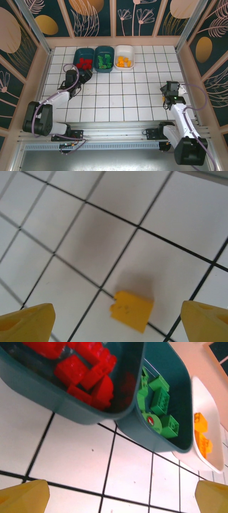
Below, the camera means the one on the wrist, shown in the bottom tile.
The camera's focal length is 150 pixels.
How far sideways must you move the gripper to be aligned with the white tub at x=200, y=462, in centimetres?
Right by 17.1 centimetres.

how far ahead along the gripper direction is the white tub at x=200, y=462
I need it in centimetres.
19.1 centimetres.

